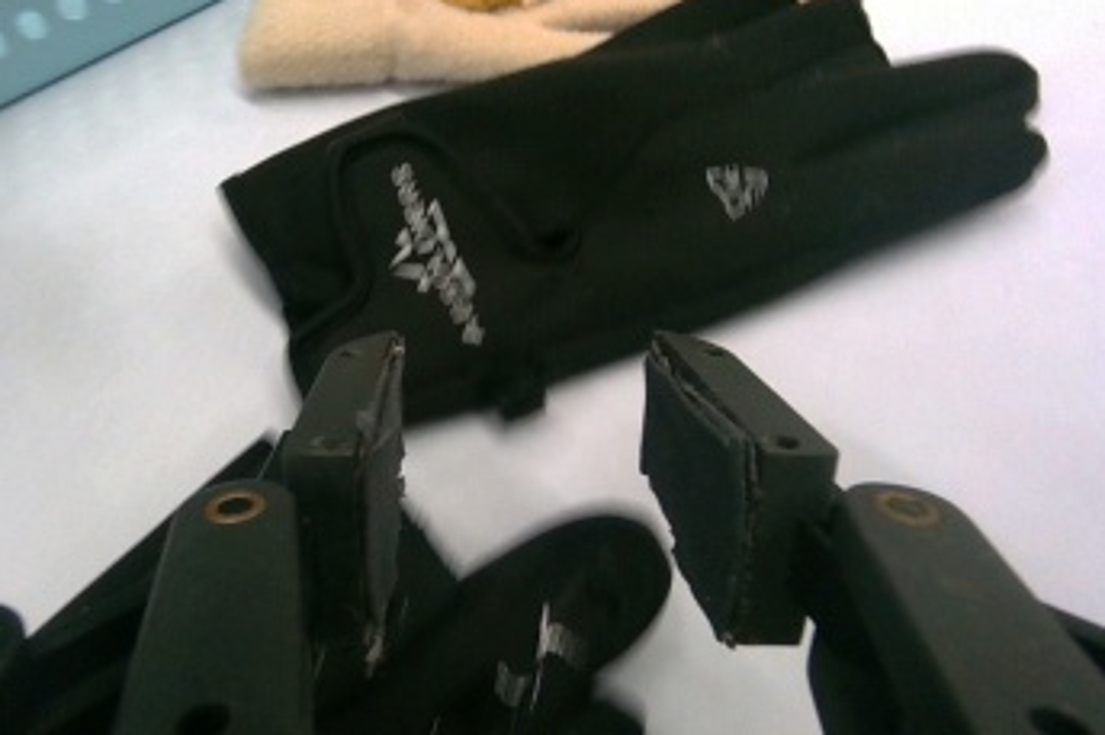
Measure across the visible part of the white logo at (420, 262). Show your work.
Actual size: about 1.7 cm
Edge pixels: (393, 275), (455, 247)
Size in pixels = sqrt((455 - 393)^2 + (275 - 247)^2) = 68 px
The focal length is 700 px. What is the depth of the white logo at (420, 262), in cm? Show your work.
Distance from the camera = focal length * actual size / size in pixels = 700 * 1.7 / 68 = 17.5 cm
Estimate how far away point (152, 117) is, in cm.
24.1
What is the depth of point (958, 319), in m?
0.168
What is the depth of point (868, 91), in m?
0.184
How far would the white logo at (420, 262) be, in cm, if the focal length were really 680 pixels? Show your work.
Distance from the camera = focal length * actual size / size in pixels = 680 * 1.7 / 68 = 17.0 cm
